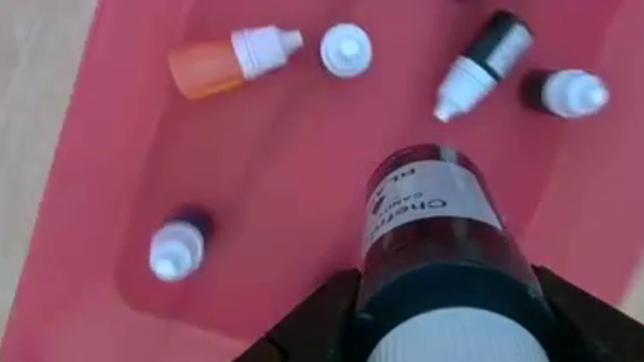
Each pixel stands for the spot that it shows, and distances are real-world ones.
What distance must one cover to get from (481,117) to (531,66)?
3.1 centimetres

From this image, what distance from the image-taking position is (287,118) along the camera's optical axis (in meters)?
0.230

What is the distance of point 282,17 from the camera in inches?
8.72

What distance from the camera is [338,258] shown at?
24.3cm

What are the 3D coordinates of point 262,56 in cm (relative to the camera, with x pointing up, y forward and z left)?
(4.7, 21.0, 2.2)

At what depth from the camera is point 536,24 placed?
0.226 m

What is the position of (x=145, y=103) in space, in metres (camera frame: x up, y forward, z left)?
(0.031, 0.226, 0.069)

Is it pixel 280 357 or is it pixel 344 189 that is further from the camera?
pixel 344 189

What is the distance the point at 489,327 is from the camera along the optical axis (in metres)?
0.069

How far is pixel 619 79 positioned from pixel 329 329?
0.704 ft

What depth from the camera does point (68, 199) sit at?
0.232 meters

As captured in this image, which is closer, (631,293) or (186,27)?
(186,27)

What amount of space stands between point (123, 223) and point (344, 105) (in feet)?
0.339

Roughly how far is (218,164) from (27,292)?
0.095 m

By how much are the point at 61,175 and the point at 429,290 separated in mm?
194

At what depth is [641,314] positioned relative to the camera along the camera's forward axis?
0.843 ft

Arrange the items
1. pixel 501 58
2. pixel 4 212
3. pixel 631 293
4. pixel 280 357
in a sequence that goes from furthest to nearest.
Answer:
pixel 631 293 → pixel 4 212 → pixel 501 58 → pixel 280 357

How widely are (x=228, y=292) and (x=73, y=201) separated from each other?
0.238 ft

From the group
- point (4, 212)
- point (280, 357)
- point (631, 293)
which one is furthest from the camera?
point (631, 293)

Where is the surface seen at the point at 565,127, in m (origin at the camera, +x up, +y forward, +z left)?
(0.024, 0.236, -0.110)

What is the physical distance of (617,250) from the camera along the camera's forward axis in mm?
249

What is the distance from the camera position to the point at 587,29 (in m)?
0.227

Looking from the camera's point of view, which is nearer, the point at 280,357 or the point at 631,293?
the point at 280,357
